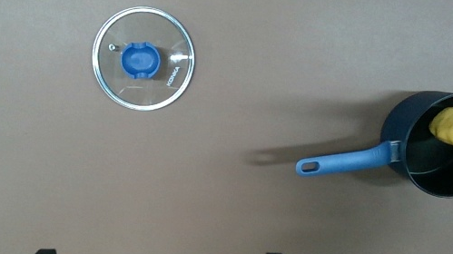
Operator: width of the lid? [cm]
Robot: 17.1 centimetres.
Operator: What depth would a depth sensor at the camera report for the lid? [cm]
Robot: 55.1 centimetres.
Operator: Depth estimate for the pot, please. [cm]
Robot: 63.3 centimetres.
